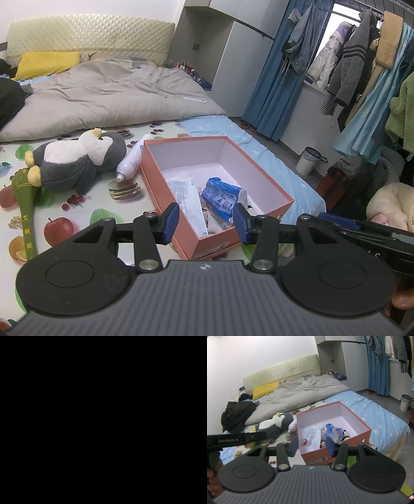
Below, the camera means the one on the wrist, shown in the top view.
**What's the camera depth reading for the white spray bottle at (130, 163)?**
~0.547 m

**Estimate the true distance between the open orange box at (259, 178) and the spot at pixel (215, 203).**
~0.171 m

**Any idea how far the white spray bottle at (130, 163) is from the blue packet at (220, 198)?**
~0.279 m

